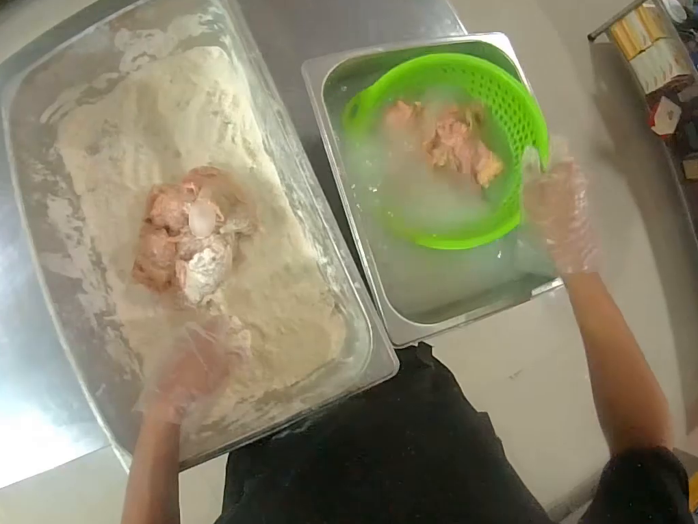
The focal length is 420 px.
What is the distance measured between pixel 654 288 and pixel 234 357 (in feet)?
6.643

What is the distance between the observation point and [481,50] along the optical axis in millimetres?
442

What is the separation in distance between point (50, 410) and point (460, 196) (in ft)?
2.143

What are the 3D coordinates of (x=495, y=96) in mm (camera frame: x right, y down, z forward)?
(181, -211, 477)

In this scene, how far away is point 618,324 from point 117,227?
622 millimetres

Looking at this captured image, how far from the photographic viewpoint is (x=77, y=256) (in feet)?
1.476

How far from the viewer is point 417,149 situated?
48.4 cm

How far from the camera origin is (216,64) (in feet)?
1.782

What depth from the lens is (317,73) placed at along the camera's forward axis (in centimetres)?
42.3

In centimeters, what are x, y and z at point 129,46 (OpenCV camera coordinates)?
(-29.6, -29.3, 45.4)

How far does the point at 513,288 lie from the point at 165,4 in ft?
1.825

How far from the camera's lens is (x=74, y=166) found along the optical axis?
515mm

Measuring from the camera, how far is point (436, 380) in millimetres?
439

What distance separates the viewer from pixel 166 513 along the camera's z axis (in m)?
0.326

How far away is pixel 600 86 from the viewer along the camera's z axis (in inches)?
59.16

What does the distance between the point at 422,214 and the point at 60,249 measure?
43.4cm

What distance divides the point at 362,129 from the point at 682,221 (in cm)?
178.3

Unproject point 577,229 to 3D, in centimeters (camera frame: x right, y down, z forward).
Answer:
(22.1, -3.5, 36.5)
